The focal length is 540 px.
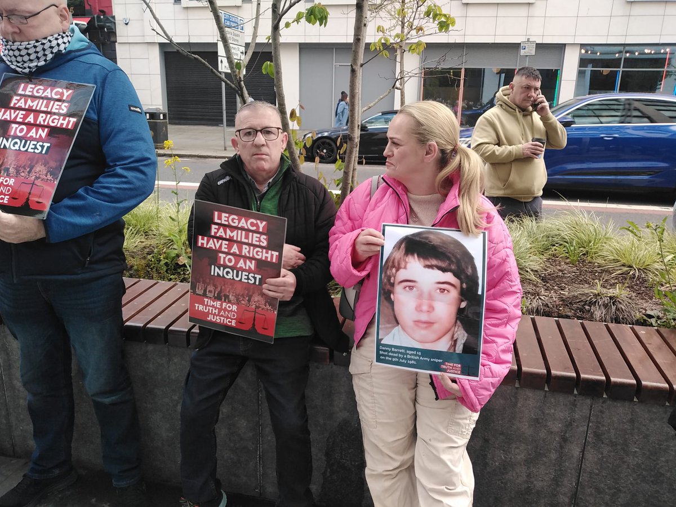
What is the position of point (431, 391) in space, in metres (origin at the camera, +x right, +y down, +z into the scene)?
(0.35, 0.52, 2.02)

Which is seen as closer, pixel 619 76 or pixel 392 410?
pixel 392 410

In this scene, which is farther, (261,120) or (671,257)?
(671,257)

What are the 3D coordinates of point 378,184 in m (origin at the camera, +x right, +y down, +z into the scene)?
(0.16, -0.28, 2.20)

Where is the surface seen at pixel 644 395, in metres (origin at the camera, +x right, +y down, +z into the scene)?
(1.25, 0.58, 2.20)

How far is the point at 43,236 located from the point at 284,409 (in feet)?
3.90

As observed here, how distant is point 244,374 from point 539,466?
140cm

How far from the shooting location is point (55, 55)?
2.16 metres

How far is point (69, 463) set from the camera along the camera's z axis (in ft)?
8.89

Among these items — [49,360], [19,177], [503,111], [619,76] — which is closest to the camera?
[19,177]

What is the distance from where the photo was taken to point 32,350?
241 centimetres

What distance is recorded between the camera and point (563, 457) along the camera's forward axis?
2.35 metres

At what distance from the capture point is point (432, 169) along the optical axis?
203 cm

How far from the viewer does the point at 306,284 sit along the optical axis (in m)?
2.23

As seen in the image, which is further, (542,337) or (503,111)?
(503,111)

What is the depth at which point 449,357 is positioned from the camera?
1.87 m

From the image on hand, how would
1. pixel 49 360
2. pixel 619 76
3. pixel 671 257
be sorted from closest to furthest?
pixel 49 360, pixel 671 257, pixel 619 76

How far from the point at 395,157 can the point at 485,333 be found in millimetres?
720

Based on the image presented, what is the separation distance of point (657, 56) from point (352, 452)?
20.6 m

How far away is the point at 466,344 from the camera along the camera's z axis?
1.85 metres

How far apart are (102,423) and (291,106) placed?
64.1ft

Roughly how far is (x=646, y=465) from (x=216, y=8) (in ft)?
10.8

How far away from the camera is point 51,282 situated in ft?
7.29
